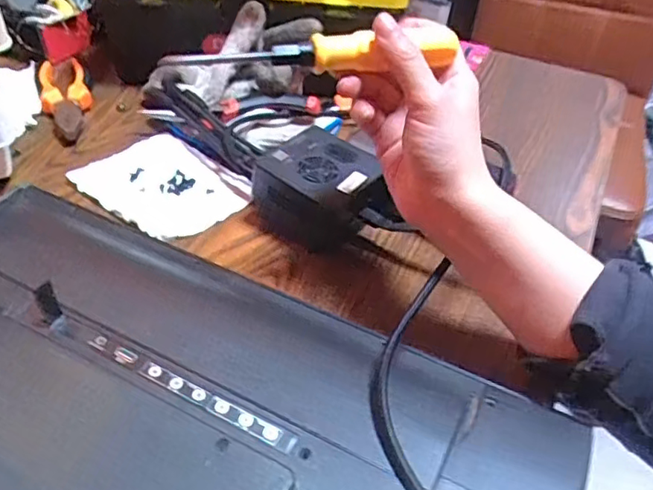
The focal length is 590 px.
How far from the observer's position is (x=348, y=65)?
0.321m

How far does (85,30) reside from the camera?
0.640 metres

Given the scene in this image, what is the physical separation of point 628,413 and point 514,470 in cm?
8.0

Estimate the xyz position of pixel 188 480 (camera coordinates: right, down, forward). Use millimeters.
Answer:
(-57, 97, 241)

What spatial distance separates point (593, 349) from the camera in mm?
308

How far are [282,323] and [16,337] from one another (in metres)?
0.141

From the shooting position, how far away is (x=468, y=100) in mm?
322

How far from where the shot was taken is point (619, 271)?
12.77 inches

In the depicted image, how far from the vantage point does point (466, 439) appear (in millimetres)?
289

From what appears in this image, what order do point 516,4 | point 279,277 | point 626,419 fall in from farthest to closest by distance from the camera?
point 516,4 → point 279,277 → point 626,419

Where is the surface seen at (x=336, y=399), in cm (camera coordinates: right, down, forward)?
(0.5, 7.8, 29.8)

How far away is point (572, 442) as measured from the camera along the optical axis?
299 mm

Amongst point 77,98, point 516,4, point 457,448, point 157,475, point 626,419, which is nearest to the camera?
point 157,475

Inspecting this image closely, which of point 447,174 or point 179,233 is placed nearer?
point 447,174

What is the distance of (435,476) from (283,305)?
147 mm

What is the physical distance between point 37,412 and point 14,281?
11.3cm

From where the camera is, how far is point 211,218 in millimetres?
462

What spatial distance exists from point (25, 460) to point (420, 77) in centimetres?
25.6

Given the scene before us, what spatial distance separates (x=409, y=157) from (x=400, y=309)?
0.432 feet

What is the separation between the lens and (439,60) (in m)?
0.328

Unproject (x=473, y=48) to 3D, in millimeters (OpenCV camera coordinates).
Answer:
(170, -228, 692)

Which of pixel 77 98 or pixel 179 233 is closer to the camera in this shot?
pixel 179 233

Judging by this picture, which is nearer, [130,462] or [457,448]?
[130,462]
